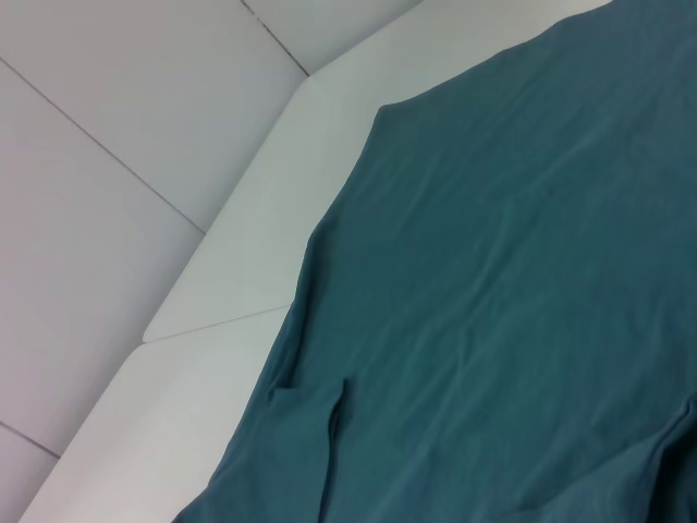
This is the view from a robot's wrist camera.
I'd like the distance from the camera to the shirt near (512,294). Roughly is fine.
43 centimetres

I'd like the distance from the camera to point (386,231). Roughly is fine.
61 centimetres

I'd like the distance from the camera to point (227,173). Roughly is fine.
112 centimetres

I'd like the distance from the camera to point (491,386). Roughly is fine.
39 centimetres

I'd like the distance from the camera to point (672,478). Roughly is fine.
28 centimetres

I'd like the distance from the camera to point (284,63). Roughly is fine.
123 centimetres

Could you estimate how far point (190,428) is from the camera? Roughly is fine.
64 centimetres

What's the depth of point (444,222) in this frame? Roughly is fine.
55 centimetres

